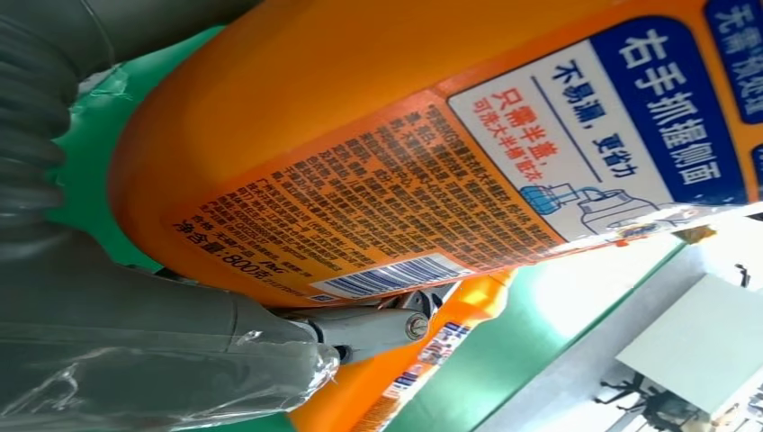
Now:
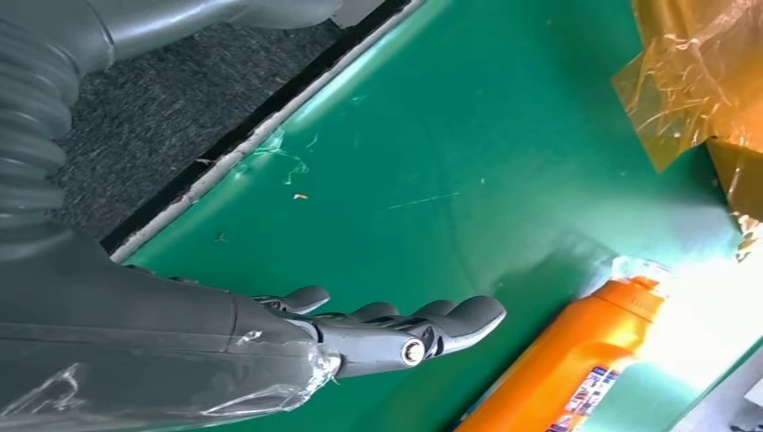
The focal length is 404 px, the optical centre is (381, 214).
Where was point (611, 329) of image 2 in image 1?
[468, 292]
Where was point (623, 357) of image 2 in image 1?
[475, 314]
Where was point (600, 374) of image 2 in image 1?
[452, 329]
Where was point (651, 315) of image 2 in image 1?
[505, 279]
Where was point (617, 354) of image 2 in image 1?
[469, 311]
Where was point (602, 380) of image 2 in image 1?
[454, 334]
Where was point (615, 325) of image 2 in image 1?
[470, 287]
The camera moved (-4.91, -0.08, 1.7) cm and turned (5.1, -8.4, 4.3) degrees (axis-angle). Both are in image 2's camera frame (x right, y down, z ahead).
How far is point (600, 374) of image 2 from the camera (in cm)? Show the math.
In image 1: (452, 329)
Lens distortion: small
Corrected for the turn = (452, 329) rotated by (-5.1, 8.4, -4.3) degrees = (529, 366)
Shift in x = 529 − 600 = -71 px
Pixels from centre = 529 − 381 = 148 px
Depth = (focal length × move right − pixels from centre × move ahead) / shift = (404 × (-4.91) − 148 × 1.7) / (-71) = (-1983.64 − 251.6) / (-71) = -2235.24 / (-71) = 31.5 cm
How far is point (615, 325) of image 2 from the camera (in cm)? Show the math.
In image 1: (470, 287)
Lens distortion: small
Corrected for the turn = (470, 287) rotated by (-5.1, 8.4, -4.3) degrees = (544, 319)
Shift in x = 544 − 615 = -71 px
Pixels from centre = 544 − 381 = 163 px
Depth = (focal length × move right − pixels from centre × move ahead) / shift = (404 × (-4.91) − 163 × 1.7) / (-71) = (-1983.64 − 277.1) / (-71) = -2260.74 / (-71) = 31.8 cm
